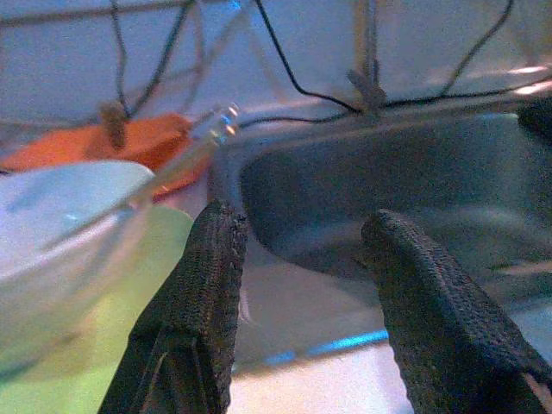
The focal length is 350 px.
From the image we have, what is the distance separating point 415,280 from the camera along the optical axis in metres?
0.073

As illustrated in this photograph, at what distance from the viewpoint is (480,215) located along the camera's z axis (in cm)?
54.8

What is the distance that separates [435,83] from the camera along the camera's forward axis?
1.897ft

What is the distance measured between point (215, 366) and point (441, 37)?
24.81 inches

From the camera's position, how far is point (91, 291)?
0.481 ft

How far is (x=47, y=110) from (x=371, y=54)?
0.463m

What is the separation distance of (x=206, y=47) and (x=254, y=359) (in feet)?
1.457

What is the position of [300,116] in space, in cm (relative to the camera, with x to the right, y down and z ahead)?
(3.3, -14.4, 54.6)

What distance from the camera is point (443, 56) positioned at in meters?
0.561

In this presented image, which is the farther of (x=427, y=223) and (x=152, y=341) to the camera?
(x=427, y=223)

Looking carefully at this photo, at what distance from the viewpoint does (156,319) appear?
6.3 centimetres

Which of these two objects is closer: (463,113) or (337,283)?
(337,283)

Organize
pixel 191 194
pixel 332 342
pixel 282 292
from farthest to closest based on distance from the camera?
pixel 191 194
pixel 282 292
pixel 332 342

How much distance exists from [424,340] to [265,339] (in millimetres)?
106

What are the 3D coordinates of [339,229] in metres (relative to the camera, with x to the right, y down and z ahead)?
(0.092, 0.033, 0.533)

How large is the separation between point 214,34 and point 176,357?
1.626 ft

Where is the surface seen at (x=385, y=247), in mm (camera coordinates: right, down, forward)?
(27, 10, 90)

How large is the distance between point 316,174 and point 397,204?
0.485ft

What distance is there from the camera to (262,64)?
1.655ft

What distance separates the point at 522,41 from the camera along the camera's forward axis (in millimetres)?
575

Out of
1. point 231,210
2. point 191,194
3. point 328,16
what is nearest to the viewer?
point 231,210

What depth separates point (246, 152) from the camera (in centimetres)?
45.8
